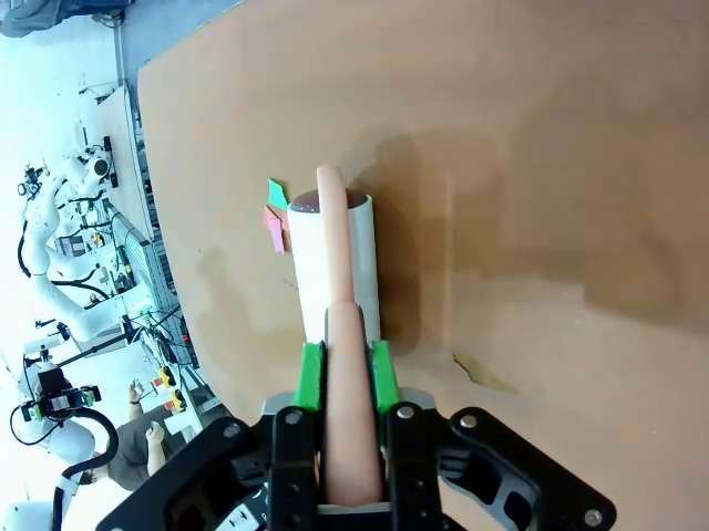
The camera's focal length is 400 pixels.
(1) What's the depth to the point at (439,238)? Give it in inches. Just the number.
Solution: 7.2
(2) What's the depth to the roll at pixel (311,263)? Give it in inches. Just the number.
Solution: 7.9
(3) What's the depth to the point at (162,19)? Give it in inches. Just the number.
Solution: 100.3
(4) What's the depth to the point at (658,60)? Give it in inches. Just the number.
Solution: 3.3
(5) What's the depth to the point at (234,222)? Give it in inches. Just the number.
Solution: 14.2
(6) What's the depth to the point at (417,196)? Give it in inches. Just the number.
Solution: 7.2
